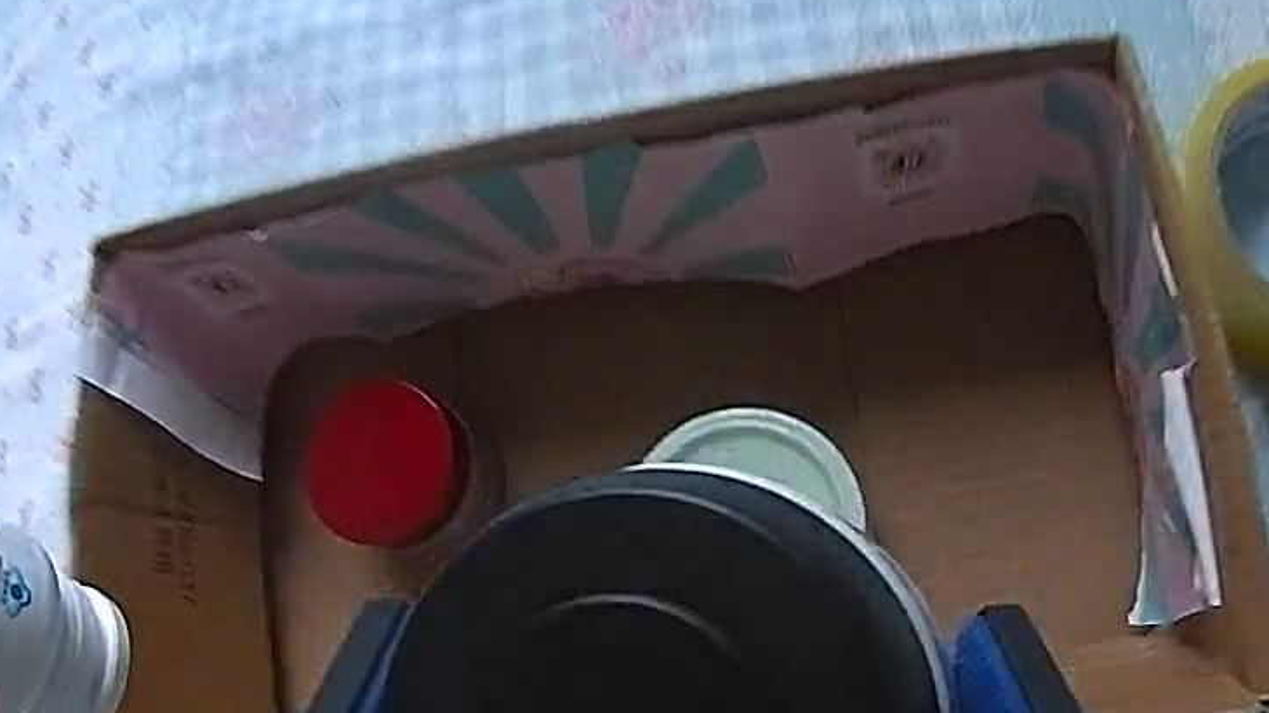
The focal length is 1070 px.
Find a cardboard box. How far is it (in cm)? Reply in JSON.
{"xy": [930, 263], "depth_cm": 33.8}
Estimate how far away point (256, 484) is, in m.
0.362
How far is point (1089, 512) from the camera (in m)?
0.307
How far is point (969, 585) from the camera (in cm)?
31.0
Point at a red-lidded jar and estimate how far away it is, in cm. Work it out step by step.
Location: (400, 475)
Endpoints: (401, 379), (401, 550)
Apparent span = 550 - 379 = 171 px
Actual span ≈ 5.3 cm
Depth = focal length × actual span / apparent span = 1070 × 5.3 / 171 = 33.2 cm
